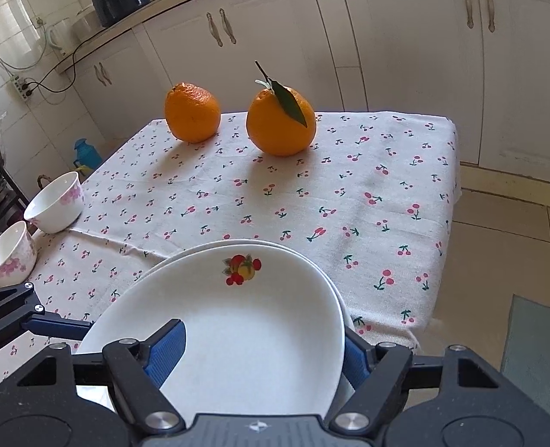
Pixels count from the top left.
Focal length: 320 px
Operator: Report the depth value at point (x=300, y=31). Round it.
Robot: 90 cm.
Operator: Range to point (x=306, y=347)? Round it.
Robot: 14 cm.
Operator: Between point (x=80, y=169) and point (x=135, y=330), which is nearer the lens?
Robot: Point (x=135, y=330).
